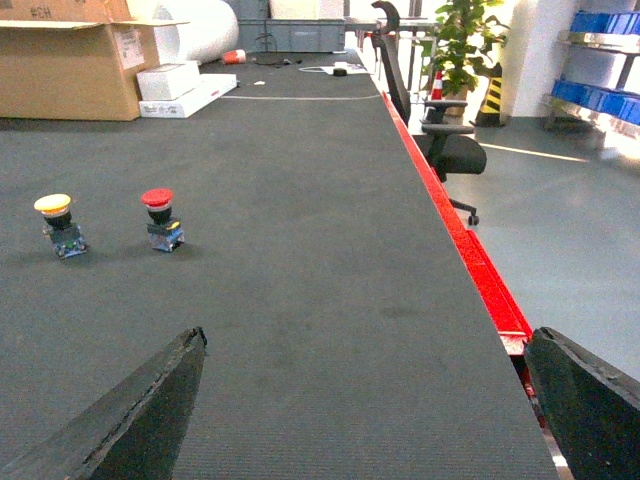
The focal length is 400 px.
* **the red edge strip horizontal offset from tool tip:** 18.7cm to the right
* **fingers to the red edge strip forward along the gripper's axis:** 25.9cm
